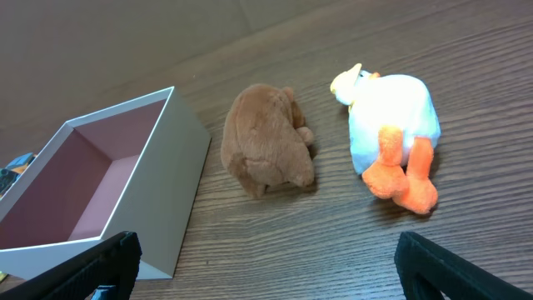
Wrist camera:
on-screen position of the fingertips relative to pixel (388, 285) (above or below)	above
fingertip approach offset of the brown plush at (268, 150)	5.5 in
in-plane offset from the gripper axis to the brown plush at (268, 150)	right: 0.1 in, down: 1.0 in
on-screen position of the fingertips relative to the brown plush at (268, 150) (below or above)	below
